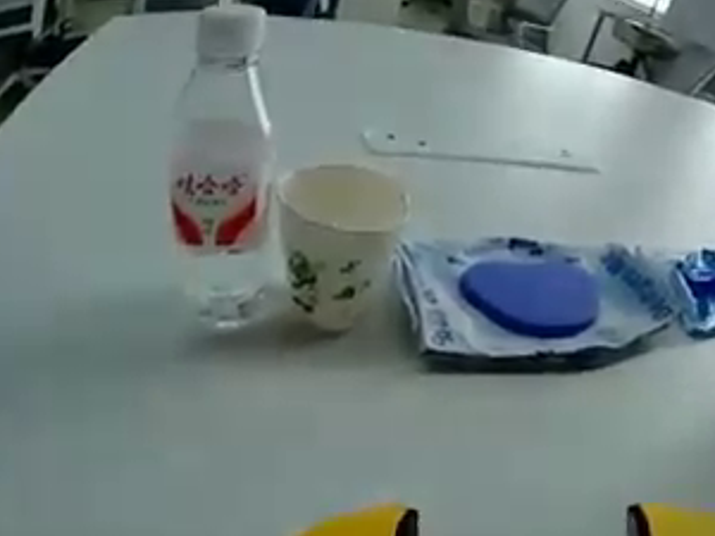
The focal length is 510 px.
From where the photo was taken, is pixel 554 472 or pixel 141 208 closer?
pixel 554 472

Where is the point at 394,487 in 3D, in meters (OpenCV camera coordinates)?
(0.013, 0.104, 0.226)

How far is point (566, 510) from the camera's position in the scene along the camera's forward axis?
21.7cm

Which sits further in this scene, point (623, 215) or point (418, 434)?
point (623, 215)

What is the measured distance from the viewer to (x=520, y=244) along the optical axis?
392mm

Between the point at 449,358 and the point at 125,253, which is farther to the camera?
the point at 125,253

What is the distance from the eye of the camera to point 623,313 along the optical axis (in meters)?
0.334

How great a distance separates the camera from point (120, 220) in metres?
0.362

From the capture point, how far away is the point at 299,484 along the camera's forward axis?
223 millimetres

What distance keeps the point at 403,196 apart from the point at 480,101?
0.470 metres

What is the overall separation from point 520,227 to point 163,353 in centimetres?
31.0

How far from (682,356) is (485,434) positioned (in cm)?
18.6

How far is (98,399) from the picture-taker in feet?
0.801

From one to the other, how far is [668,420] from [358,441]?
19.8 cm

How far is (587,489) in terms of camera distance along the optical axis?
227 mm

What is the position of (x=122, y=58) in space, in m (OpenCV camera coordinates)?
(-0.376, -0.302, 0.655)

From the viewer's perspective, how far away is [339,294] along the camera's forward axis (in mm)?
280

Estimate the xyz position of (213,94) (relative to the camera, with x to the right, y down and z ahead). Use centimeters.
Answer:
(-7.0, -7.7, 21.5)

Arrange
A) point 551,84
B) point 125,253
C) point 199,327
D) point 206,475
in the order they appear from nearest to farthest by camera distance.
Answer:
point 206,475 → point 199,327 → point 125,253 → point 551,84

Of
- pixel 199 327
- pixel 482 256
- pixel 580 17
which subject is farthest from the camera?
pixel 580 17

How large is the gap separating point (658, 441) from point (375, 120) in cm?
44.3

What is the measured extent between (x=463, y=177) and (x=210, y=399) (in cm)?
33.1

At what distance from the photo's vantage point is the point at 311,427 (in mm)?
249
